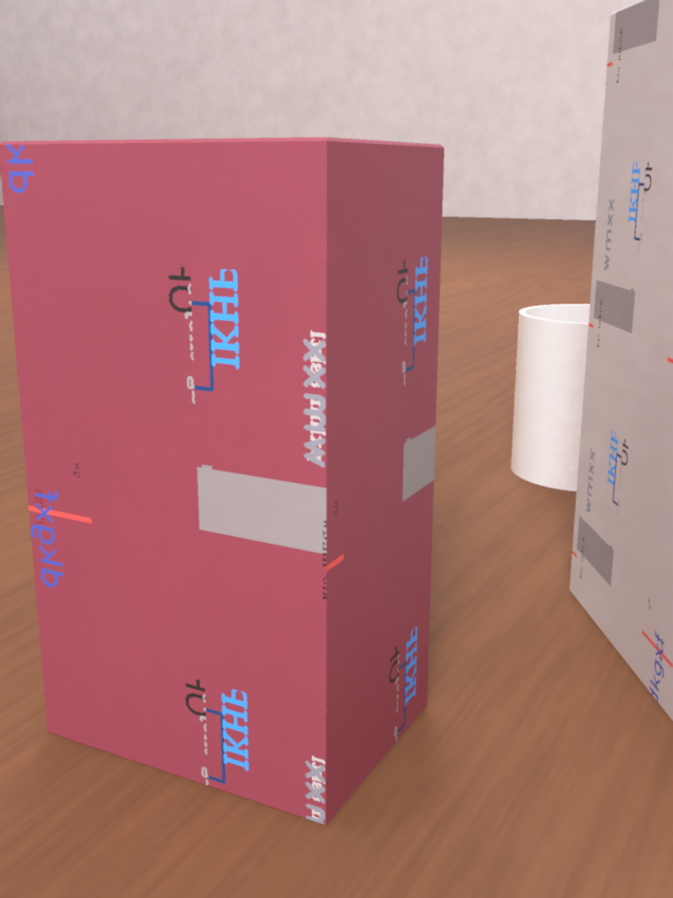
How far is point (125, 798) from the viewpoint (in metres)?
0.261

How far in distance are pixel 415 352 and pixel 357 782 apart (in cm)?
11.4

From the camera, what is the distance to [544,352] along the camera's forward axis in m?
0.506

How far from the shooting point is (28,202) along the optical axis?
0.809 feet

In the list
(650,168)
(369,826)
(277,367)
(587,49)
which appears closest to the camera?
(277,367)

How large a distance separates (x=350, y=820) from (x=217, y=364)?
120mm

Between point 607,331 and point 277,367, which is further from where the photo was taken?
point 607,331

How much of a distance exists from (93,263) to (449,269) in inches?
57.74

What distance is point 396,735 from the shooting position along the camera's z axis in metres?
0.285

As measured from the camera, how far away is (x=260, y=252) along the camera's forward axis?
219 mm

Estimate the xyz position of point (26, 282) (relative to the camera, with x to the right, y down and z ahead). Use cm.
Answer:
(-7.9, -4.2, 25.3)

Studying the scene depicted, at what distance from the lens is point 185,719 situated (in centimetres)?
26.4

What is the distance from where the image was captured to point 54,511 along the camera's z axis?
268mm

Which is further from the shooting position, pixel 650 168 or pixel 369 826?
pixel 650 168

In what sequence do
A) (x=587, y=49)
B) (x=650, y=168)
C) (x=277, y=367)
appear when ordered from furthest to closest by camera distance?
(x=587, y=49), (x=650, y=168), (x=277, y=367)

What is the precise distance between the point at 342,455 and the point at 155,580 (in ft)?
0.208

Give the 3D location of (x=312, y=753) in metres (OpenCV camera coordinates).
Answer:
(-0.006, 0.075, 0.246)

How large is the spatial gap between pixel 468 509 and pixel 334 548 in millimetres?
261

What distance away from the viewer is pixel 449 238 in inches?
96.37

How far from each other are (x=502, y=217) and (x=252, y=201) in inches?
135.26

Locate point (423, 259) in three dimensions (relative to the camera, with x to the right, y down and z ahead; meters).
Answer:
(0.023, -0.049, 0.259)

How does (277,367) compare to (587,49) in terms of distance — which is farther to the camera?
(587,49)

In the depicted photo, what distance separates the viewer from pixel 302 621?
23.8 cm
